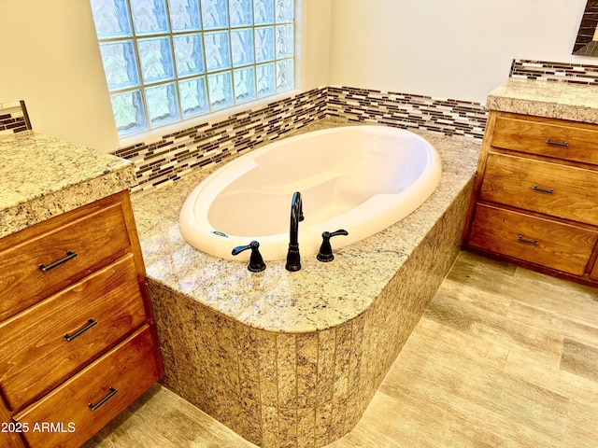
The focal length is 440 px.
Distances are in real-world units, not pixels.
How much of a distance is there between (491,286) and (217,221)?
141 centimetres

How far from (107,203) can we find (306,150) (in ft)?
4.87

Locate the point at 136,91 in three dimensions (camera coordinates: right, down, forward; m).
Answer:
(-0.68, -0.55, 1.82)

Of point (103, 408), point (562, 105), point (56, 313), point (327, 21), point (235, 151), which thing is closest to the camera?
point (56, 313)

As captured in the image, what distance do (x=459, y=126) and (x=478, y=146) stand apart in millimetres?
184

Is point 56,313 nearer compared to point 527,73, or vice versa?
point 56,313

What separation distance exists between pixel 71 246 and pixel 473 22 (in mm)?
2318

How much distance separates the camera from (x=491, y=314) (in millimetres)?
2020

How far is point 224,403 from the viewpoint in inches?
56.6

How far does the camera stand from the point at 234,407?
141 centimetres

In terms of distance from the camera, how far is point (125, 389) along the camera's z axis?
1411 millimetres

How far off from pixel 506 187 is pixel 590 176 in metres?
0.35

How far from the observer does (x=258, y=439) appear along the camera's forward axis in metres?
1.41

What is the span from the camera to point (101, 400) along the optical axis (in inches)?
52.2

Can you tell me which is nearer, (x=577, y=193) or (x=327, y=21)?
(x=577, y=193)

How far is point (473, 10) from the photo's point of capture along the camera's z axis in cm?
237

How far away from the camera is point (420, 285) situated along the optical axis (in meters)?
1.82

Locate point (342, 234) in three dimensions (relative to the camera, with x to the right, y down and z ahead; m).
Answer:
(0.15, 0.04, 1.47)

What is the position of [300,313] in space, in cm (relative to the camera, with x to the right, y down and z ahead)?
(0, 25, 122)

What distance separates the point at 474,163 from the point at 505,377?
43.8 inches

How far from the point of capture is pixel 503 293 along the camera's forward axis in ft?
7.06

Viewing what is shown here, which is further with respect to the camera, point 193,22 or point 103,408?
point 193,22

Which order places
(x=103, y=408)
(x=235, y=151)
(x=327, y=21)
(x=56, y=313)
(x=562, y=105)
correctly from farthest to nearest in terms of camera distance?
(x=327, y=21)
(x=235, y=151)
(x=562, y=105)
(x=103, y=408)
(x=56, y=313)
